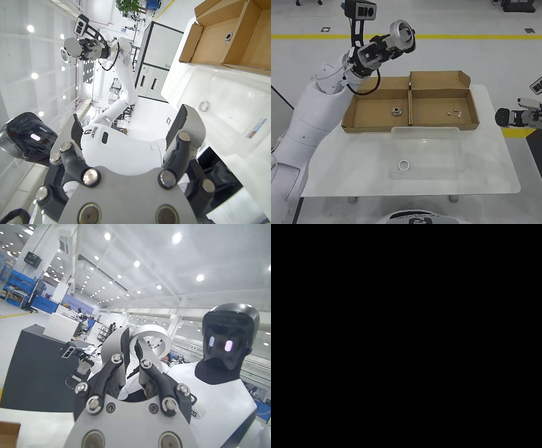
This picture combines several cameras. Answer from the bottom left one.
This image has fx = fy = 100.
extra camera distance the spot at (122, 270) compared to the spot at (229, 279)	1.87 metres
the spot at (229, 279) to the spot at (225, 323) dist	4.56 metres
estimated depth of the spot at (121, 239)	3.44 metres
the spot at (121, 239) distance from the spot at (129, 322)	4.89 metres
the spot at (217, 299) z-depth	4.16 metres
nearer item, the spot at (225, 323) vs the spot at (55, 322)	The spot at (225, 323)
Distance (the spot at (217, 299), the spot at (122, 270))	4.60 metres
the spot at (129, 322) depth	7.71 metres
